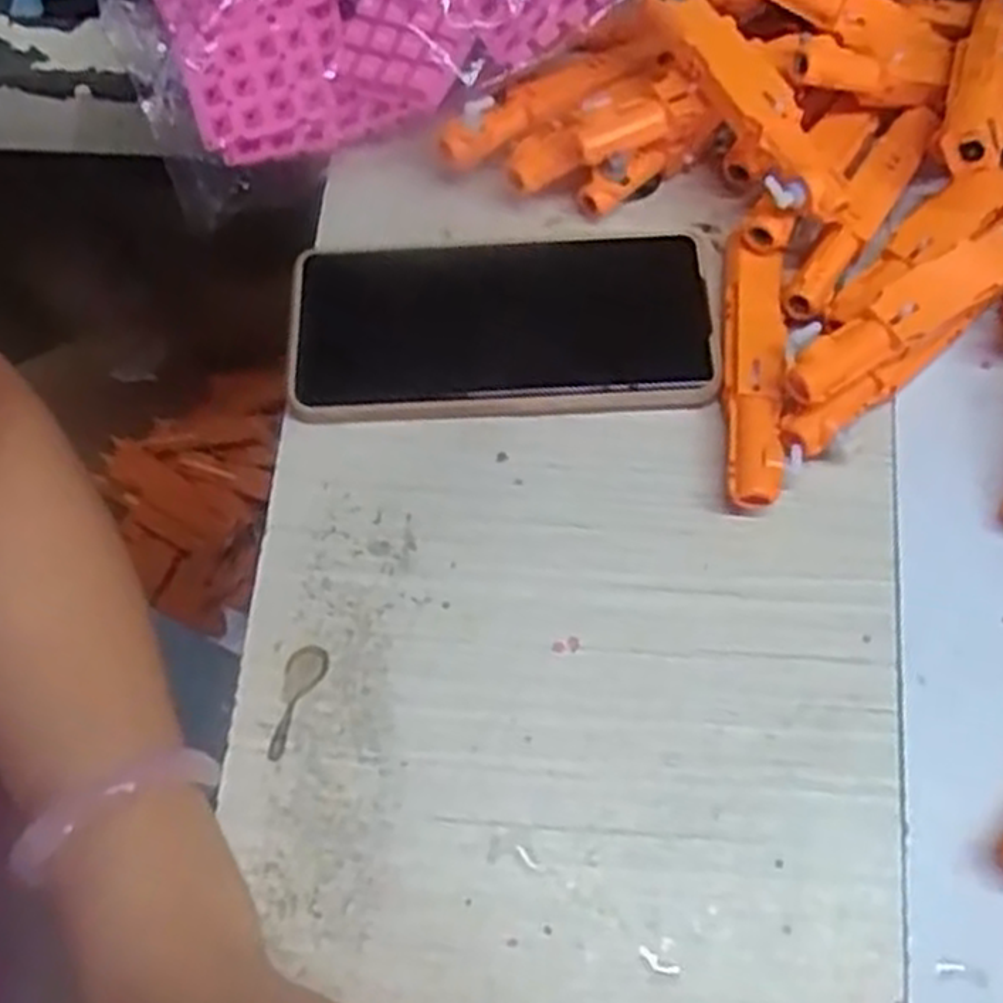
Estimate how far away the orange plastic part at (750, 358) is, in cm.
40.8
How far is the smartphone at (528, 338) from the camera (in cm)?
41.9
